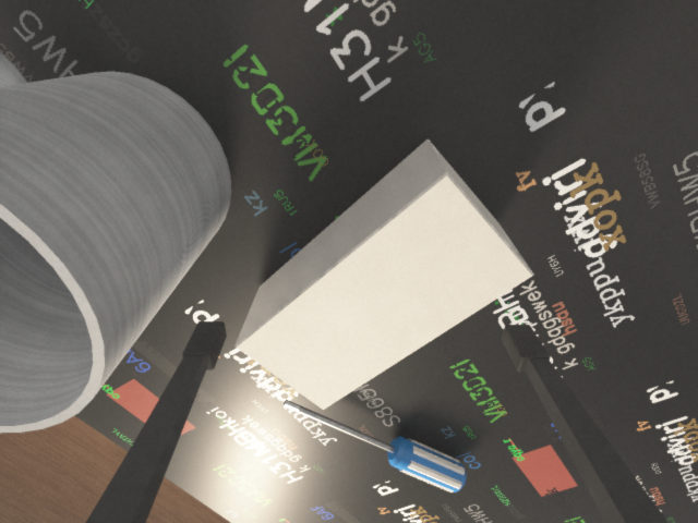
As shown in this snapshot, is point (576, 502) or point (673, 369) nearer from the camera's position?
point (673, 369)

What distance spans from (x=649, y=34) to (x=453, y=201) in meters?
0.107

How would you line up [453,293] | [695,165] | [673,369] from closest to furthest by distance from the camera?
[453,293] < [695,165] < [673,369]

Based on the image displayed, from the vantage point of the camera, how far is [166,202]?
0.434 ft

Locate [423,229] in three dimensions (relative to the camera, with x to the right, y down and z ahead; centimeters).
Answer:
(2.8, -1.2, 14.7)

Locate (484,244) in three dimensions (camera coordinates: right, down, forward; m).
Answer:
(0.051, -0.006, 0.149)

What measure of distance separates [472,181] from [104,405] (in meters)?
0.283

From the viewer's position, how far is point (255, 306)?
0.199 m

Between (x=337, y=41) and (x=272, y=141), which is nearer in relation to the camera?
(x=337, y=41)

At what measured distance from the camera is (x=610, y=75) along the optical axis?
0.164 meters

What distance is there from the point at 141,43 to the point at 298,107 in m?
0.068

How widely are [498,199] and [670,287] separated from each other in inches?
4.36

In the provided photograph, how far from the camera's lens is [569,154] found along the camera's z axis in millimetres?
180

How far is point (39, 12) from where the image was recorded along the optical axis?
160 millimetres

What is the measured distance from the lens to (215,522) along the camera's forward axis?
195.6 cm

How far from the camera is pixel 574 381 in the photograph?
0.251 metres

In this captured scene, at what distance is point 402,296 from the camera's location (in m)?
0.162
